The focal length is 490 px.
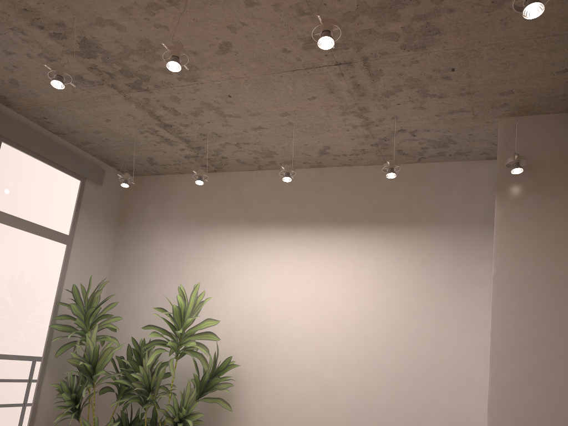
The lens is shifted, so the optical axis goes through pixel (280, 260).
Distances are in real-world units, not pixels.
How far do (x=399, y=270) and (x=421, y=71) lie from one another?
173cm

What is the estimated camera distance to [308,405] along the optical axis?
4272mm

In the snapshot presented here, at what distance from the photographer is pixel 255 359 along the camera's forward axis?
180 inches

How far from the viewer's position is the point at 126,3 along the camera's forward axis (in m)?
2.79

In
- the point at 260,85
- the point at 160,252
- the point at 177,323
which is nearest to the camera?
the point at 260,85

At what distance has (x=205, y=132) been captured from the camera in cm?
431

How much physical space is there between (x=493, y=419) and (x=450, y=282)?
1273 millimetres

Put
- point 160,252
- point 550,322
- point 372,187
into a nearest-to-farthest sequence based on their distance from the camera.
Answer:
point 550,322, point 372,187, point 160,252

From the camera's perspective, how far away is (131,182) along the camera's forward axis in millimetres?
4621

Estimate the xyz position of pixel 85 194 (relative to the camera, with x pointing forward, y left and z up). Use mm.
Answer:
(5158, 2051, 697)

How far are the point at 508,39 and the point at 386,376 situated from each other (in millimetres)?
2608

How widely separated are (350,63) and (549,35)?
1.10 m

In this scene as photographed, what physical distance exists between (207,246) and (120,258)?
1.13m

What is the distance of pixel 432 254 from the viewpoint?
4.15 m

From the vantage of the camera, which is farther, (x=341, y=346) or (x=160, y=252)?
(x=160, y=252)

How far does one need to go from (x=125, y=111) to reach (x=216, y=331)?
217 cm

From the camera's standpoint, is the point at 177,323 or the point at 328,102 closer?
the point at 328,102

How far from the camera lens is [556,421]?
9.61ft

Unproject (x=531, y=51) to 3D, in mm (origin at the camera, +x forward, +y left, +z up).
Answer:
(2759, -1414, 1176)

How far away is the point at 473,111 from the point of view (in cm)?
344

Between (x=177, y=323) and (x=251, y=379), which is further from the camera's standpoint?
(x=251, y=379)

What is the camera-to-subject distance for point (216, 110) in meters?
3.90

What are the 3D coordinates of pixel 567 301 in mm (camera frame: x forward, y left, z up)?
(3051, -1787, -255)
